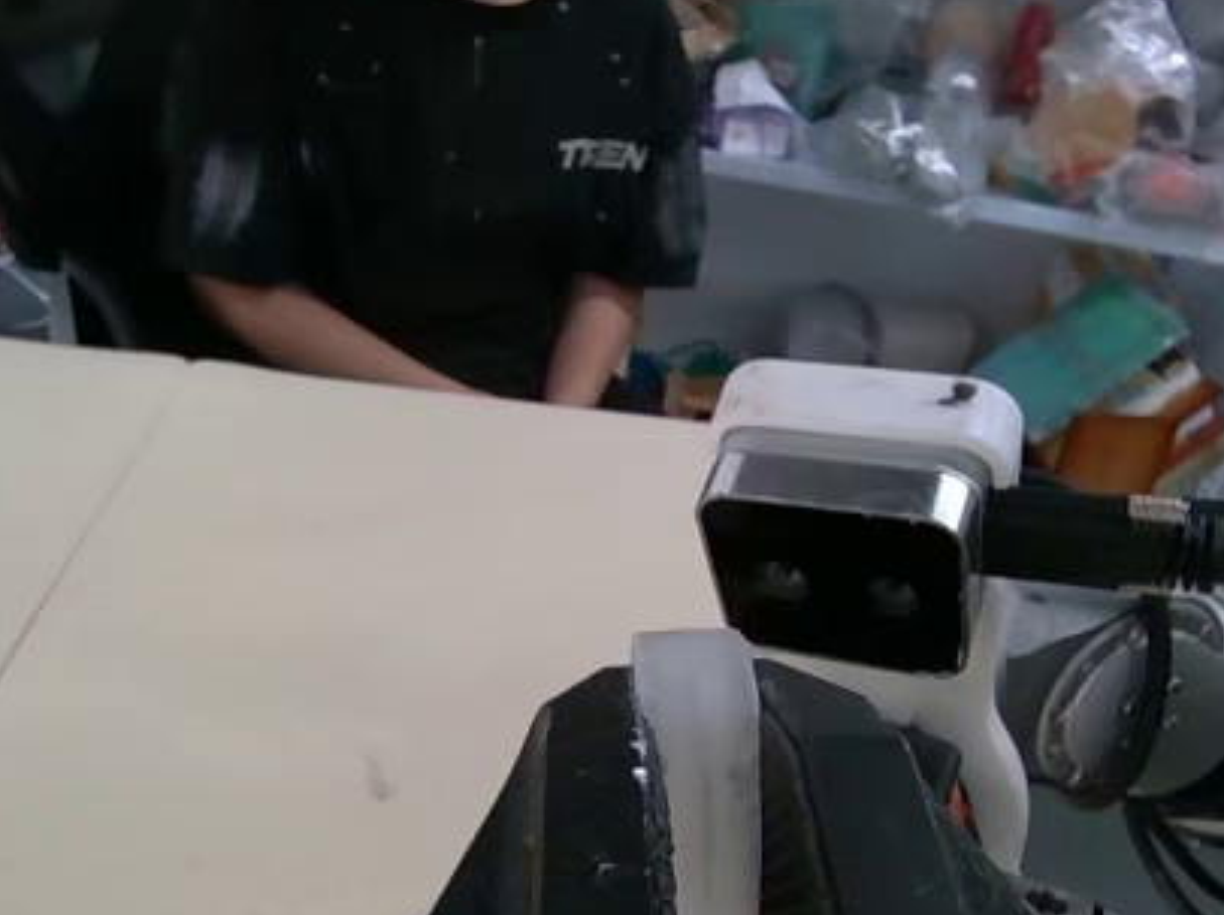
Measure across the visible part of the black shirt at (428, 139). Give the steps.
Physical span ≈ 44.1 cm
Endpoints: (174, 112), (697, 168)
Span in pixels = √((697 − 174)² + (168 − 112)²) = 526 px
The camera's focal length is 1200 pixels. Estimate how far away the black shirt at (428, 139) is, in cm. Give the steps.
Depth = focal length × physical span ÷ span in pixels = 1200 × 44.1 ÷ 526 = 100.6 cm
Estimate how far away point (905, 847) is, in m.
0.071
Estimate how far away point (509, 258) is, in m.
1.011
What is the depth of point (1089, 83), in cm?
133.6
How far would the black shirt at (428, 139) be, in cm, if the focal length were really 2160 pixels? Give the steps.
Depth = focal length × physical span ÷ span in pixels = 2160 × 44.1 ÷ 526 = 181.1 cm
